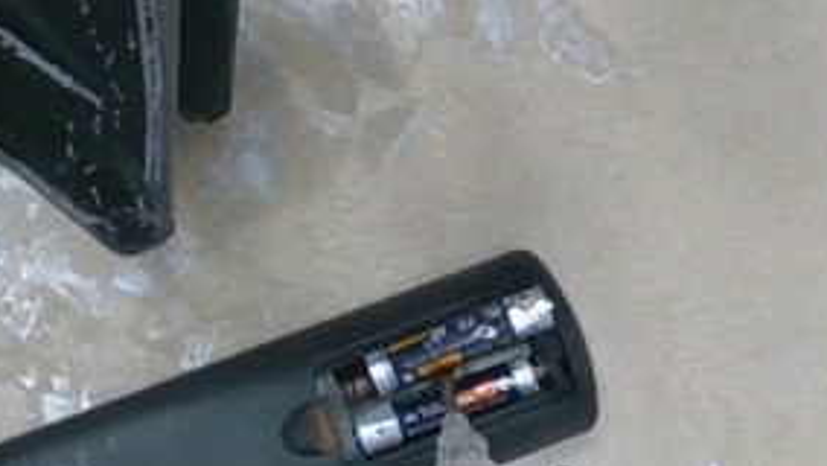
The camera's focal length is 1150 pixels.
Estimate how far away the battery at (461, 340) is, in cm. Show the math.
True size: about 5.2 cm
Endpoints: (343, 391), (552, 302)
Apparent size = sqrt((552 - 343)^2 + (391 - 302)^2) = 227 px
Depth = focal length * true size / apparent size = 1150 * 5.2 / 227 = 26.3 cm
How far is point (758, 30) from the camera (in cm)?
29.9
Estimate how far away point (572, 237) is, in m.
0.287
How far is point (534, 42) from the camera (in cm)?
29.0
